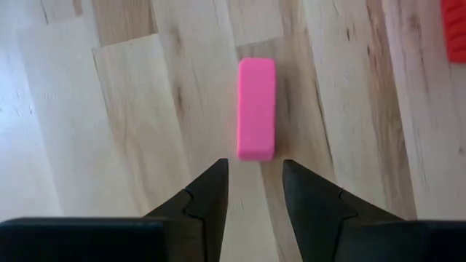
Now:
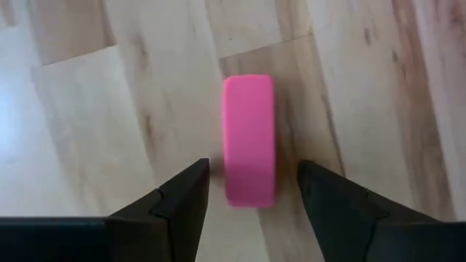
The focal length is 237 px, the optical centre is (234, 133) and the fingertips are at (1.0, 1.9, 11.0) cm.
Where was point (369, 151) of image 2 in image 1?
[347, 122]
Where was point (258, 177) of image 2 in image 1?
[261, 135]
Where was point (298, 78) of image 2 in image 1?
[295, 64]
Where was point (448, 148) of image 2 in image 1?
[406, 124]
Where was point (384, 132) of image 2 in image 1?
[358, 108]
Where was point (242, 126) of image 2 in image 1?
[252, 98]
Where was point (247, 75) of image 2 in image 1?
[256, 58]
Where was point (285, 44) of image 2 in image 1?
[286, 37]
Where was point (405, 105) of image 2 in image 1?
[375, 89]
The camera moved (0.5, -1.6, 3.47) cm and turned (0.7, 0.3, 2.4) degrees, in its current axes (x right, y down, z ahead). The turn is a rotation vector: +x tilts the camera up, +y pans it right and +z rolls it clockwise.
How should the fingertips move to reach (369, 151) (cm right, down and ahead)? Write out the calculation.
Match in image 1: (347, 122)
Lens distortion: small
Without the rotation = (347, 122) rotated by (-0.7, -0.3, -2.4) degrees = (345, 120)
Shift in y = 120 - 151 = -31 px
Pixels from centre = 120 - 133 = -13 px
Depth = (focal length · move down - pixels from centre · move ahead) / shift = (237 · (-1.6) - (-13) · 3.47) / (-31) = (-379.2 - (-45.11)) / (-31) = -334.09 / (-31) = 10.8 cm
Right of the camera = (x - centre x) · depth / focal length = (369 - 234) · 10.8 / 237 = 6.2 cm
Down from the camera = (y - centre y) · depth / focal length = (151 - 133) · 10.8 / 237 = 0.8 cm
Offset = (right, down, depth) - fingertips = (6.2, 0.8, 10.8) - (1.0, 1.9, 11.0) = (5.2, -1.1, -0.2) cm
Between the fingers? no
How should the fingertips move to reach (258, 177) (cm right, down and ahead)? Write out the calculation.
Match in image 1: (261, 135)
Lens distortion: small
Without the rotation = (261, 135) rotated by (-0.7, -0.3, -2.4) degrees = (260, 137)
Shift in y = 137 - 177 = -40 px
Pixels from centre = 137 - 133 = 4 px
Depth = (focal length · move down - pixels from centre · move ahead) / shift = (237 · (-1.6) - 4 · 3.47) / (-40) = (-379.2 - 13.88) / (-40) = -393.08 / (-40) = 9.8 cm
Right of the camera = (x - centre x) · depth / focal length = (258 - 234) · 9.8 / 237 = 1.0 cm
Down from the camera = (y - centre y) · depth / focal length = (177 - 133) · 9.8 / 237 = 1.8 cm
Offset = (right, down, depth) - fingertips = (1.0, 1.8, 9.8) - (1.0, 1.9, 11.0) = (0.0, -0.1, -1.2) cm
Between the fingers? yes
